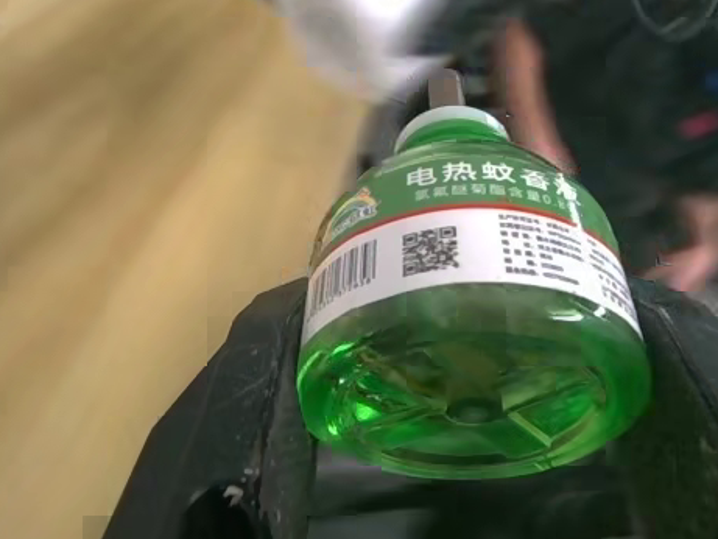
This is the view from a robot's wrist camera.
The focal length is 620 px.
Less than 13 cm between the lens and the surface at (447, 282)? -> yes
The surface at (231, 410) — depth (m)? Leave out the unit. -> 0.065
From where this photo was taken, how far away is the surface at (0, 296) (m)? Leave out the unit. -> 0.298
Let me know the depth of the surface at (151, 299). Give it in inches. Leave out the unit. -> 13.2
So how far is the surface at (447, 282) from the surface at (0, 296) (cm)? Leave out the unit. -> 29.4
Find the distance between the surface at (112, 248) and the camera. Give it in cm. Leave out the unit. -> 34.0
